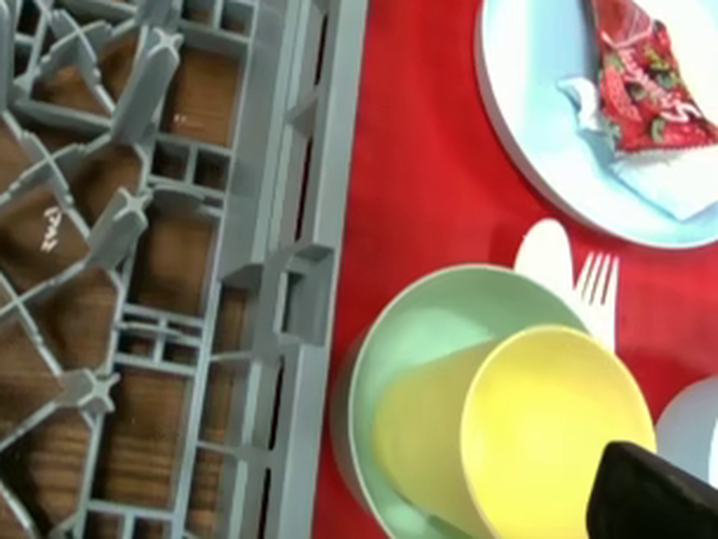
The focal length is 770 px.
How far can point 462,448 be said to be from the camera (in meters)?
0.249

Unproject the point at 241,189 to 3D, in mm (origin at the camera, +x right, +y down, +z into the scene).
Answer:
(-46, -31, 293)

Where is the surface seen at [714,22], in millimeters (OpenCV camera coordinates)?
(193, -137, 448)

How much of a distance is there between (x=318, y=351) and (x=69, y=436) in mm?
116

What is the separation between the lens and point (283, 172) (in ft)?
0.870

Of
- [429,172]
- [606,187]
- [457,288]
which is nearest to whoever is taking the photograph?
[457,288]

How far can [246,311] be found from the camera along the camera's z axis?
11.62 inches

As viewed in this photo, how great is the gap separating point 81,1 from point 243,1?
0.231 ft

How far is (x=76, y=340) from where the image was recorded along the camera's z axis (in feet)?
0.923

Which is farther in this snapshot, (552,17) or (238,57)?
(552,17)

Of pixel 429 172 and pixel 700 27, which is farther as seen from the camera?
pixel 700 27

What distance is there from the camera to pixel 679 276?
420 millimetres

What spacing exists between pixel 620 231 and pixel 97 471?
0.263 m

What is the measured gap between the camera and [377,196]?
352 mm

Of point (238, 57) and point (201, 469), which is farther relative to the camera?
point (238, 57)

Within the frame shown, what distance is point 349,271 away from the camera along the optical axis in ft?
1.111

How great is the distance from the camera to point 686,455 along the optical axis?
359 millimetres

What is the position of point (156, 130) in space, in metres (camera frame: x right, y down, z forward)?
(-0.080, -0.055, 0.292)

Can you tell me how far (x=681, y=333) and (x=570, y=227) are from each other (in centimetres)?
8.0

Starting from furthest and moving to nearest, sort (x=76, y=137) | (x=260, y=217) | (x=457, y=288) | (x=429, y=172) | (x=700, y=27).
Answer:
(x=700, y=27)
(x=429, y=172)
(x=457, y=288)
(x=76, y=137)
(x=260, y=217)

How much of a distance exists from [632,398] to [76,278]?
0.666 ft

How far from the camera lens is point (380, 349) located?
298 mm

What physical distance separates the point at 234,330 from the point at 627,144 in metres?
0.203
